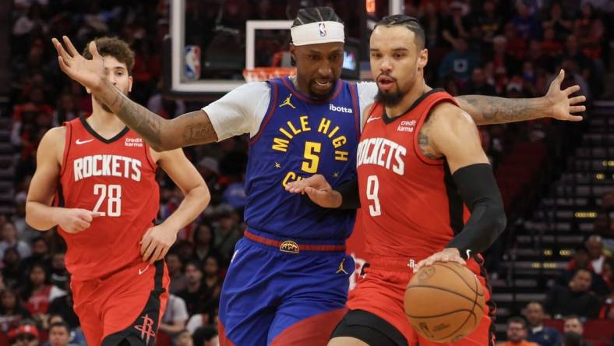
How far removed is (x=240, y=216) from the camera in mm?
16484

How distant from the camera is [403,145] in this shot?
5465mm

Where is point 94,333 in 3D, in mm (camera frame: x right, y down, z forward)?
(-1254, 950, 6836)

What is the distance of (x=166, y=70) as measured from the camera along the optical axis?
11.8 m

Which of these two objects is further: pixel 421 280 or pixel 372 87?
pixel 372 87

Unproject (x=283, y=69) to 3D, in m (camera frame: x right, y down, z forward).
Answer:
(-0.23, -1.00, 11.25)

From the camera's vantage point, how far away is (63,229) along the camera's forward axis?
265 inches

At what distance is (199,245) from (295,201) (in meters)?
9.81

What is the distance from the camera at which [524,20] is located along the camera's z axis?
794 inches

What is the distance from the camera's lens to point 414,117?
5516 mm

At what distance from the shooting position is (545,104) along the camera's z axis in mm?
6281

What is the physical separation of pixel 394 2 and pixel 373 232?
20.4ft

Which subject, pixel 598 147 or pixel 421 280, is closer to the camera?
pixel 421 280

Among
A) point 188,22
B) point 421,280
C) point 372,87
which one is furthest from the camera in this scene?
point 188,22

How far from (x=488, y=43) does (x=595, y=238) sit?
19.3 ft

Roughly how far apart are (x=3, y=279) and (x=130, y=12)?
26.0ft

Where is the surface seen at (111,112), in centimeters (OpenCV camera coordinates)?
(-119, -37, 706)

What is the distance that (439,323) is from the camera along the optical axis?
4992mm

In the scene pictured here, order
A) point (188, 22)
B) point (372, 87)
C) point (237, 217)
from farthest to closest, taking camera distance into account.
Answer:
point (237, 217) → point (188, 22) → point (372, 87)

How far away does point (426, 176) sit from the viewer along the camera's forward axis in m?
5.43

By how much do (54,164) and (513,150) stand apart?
39.9 feet

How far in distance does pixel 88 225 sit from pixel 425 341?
2191 millimetres

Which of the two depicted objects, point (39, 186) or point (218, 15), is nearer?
point (39, 186)
